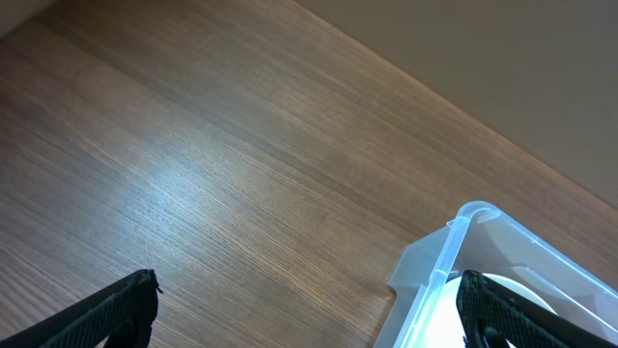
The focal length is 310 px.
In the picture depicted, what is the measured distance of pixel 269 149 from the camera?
411mm

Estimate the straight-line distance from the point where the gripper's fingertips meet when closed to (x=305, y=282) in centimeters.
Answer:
28.2

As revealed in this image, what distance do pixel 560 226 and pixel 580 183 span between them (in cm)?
9.2

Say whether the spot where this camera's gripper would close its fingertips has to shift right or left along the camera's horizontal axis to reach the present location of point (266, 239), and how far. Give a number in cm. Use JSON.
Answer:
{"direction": "left", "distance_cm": 5.1}

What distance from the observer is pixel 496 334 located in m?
0.080

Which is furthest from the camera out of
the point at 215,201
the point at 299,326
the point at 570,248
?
the point at 570,248

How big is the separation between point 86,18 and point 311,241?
1.399 feet

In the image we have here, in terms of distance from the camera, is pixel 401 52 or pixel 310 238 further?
pixel 401 52

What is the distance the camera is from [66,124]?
36.9 cm

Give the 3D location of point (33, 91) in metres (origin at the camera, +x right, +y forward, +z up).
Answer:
(-0.334, 0.374, 0.100)

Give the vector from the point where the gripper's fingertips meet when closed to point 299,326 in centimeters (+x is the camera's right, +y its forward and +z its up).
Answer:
(-1.1, 25.0, -13.4)

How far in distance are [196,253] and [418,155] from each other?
1.069 feet

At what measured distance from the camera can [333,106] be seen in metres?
0.455

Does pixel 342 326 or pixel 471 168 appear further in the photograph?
pixel 471 168

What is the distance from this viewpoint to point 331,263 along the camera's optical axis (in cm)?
37.6

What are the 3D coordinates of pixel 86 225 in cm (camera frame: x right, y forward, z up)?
(-24.2, 33.5, -5.5)

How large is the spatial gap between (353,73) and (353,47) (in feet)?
0.171

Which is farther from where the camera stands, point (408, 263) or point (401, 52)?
point (401, 52)

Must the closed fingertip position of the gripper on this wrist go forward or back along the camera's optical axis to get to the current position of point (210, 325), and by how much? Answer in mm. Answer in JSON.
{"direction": "forward", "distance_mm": 232}

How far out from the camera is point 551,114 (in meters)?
0.435

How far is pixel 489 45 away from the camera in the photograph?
0.402 metres

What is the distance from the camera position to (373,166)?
1.425ft

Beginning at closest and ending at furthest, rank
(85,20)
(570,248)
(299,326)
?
(299,326), (85,20), (570,248)

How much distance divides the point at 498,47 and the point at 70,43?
21.87 inches

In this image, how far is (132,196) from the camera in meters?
0.356

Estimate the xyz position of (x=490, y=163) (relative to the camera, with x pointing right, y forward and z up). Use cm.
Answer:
(27.5, 47.8, 1.7)

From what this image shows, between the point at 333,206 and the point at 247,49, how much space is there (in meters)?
0.261
